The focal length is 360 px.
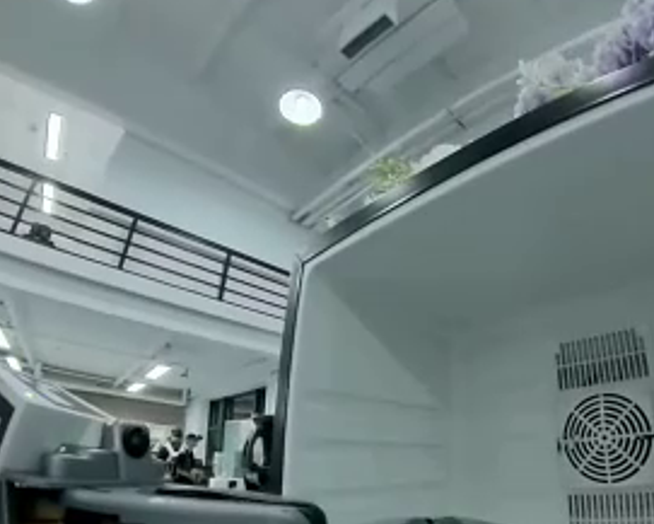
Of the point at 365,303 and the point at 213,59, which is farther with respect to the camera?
the point at 213,59

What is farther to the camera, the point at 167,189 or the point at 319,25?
the point at 167,189

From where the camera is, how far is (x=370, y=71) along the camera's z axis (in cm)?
364.0

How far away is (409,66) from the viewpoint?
138.52 inches

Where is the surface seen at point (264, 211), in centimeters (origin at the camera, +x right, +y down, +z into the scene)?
(-83.1, -67.1, 505.3)

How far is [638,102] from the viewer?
0.449 feet

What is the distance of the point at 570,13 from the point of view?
2619mm

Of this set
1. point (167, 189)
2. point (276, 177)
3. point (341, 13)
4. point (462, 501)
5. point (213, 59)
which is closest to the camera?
point (462, 501)

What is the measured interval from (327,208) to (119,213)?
2.483 m

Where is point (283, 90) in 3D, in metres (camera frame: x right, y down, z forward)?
(-0.501, -1.788, 3.897)

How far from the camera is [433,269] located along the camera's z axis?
0.999 ft

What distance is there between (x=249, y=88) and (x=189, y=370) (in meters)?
4.039

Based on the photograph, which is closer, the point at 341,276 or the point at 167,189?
the point at 341,276

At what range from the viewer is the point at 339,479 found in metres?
0.270

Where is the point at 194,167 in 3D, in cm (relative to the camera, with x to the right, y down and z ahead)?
(-162.6, -115.6, 462.4)

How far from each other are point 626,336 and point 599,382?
0.168 ft

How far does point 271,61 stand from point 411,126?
163.8 cm

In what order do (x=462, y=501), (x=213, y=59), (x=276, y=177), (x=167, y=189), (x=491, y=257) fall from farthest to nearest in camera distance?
(x=276, y=177)
(x=167, y=189)
(x=213, y=59)
(x=462, y=501)
(x=491, y=257)

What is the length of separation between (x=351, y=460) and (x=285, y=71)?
402.8 centimetres

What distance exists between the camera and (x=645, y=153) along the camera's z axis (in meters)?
0.154

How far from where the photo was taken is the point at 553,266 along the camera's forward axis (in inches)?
10.61

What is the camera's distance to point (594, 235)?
0.729ft
